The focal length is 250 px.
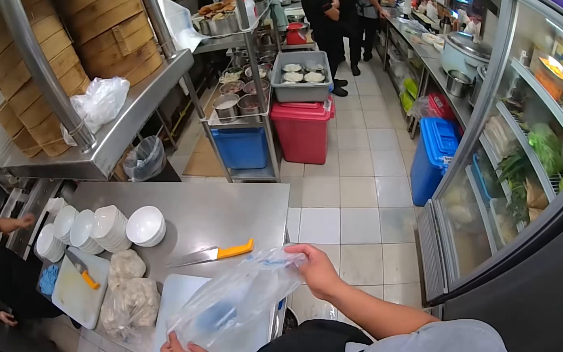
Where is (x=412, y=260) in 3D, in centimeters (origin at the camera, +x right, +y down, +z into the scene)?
(94.2, 59.6, 153.4)

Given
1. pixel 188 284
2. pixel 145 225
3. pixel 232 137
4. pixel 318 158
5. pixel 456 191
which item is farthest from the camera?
pixel 318 158

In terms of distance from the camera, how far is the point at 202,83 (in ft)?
9.883

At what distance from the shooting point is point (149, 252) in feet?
2.927

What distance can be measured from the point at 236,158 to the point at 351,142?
1.064 meters

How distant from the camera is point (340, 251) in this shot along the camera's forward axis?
1.652 metres

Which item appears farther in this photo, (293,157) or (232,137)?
(293,157)

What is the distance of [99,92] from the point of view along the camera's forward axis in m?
0.238

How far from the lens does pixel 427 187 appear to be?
4.950 feet

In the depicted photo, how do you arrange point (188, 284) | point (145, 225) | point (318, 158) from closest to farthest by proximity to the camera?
point (188, 284) < point (145, 225) < point (318, 158)

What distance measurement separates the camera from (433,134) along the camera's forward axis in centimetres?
142.2

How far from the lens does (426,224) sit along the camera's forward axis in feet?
4.357

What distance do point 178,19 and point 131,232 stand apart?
3.318ft

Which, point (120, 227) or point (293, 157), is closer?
point (120, 227)

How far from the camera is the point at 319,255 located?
0.534 metres

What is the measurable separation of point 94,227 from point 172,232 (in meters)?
0.350

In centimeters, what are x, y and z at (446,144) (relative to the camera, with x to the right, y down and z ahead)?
(107.4, -20.6, 135.6)

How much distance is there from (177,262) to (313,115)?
1.326m

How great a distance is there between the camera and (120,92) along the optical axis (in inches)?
10.65

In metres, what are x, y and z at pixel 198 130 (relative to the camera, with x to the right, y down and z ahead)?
(-0.934, -0.517, 2.676)

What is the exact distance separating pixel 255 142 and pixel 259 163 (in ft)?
0.680

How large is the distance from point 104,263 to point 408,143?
2.479m
